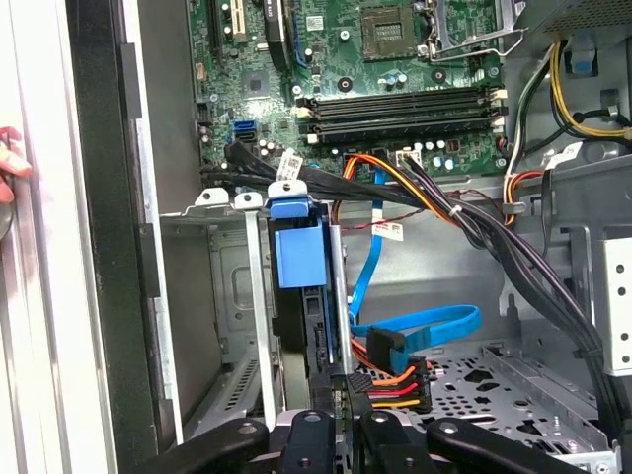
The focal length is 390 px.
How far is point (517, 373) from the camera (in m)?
0.263
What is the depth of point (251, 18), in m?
0.309
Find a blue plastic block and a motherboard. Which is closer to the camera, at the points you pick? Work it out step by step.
Blue plastic block: at (299, 246), depth ≈ 17.6 cm
Motherboard: at (326, 81), depth ≈ 31.4 cm
Compare the depths: 17.6 < 31.4
Answer: blue plastic block
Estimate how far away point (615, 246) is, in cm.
16.9
